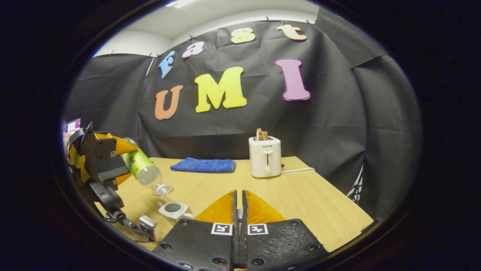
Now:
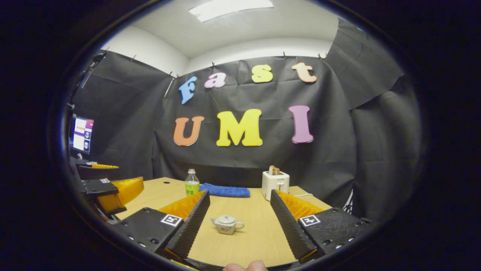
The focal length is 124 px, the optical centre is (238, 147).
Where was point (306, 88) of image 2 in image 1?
[295, 45]
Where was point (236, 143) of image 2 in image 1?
[216, 106]
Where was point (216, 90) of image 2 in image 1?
[193, 57]
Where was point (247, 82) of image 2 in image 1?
[226, 44]
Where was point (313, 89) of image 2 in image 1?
[303, 46]
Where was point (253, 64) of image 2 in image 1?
[232, 29]
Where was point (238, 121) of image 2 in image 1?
[217, 82]
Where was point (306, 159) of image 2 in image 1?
[303, 121]
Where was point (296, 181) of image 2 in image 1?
[294, 150]
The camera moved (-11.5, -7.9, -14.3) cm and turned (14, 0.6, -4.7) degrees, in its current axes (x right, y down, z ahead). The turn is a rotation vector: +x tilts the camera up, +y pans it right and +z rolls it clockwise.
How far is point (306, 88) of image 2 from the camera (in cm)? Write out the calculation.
In image 1: (295, 45)
Lens distortion: too large to triangulate
Estimated depth ≈ 81.5 cm
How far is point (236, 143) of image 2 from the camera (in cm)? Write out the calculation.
In image 1: (216, 106)
Lens distortion: too large to triangulate
Estimated depth ≈ 94.3 cm
